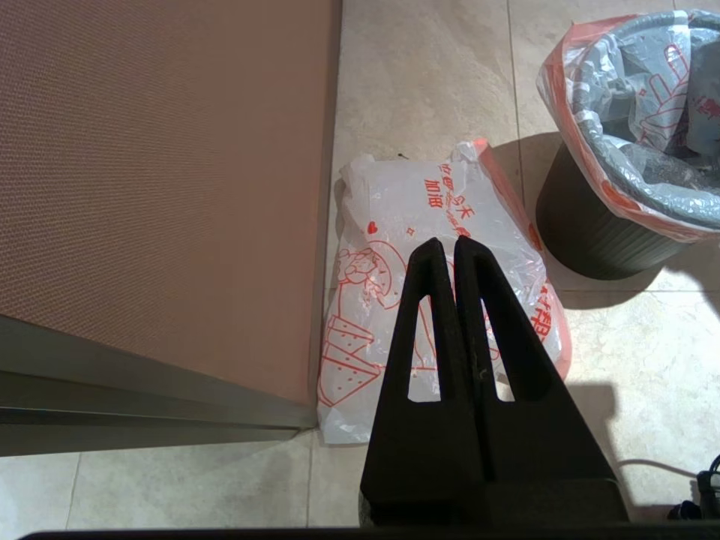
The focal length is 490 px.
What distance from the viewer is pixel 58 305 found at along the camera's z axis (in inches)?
8.19

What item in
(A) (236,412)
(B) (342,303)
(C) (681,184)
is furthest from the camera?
(B) (342,303)

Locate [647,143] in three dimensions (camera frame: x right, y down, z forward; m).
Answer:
(0.350, -0.155, 0.570)

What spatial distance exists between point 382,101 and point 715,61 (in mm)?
489

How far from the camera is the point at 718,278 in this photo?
68.6 cm

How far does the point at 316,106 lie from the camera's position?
69.9cm

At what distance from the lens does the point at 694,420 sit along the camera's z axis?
2.070 ft

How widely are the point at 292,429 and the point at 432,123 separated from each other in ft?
1.743

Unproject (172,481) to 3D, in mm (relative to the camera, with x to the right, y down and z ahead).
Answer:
(-247, 280, 669)

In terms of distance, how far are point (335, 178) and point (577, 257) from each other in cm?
39.2

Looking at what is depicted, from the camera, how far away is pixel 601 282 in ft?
2.293

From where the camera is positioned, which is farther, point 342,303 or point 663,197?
point 342,303

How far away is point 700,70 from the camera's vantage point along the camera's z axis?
526 millimetres

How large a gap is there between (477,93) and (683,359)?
534 mm

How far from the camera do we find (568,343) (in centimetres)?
61.7

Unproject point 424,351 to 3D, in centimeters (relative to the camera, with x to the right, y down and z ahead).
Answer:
(8.0, 10.1, 60.6)

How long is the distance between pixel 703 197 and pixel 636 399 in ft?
1.074

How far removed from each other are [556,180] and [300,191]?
330mm

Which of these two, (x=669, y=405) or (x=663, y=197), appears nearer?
(x=663, y=197)

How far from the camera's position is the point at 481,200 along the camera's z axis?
0.666m

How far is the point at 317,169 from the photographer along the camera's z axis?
2.252 feet

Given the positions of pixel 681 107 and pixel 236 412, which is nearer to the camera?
pixel 236 412

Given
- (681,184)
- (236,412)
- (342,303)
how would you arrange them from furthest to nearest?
(342,303)
(681,184)
(236,412)
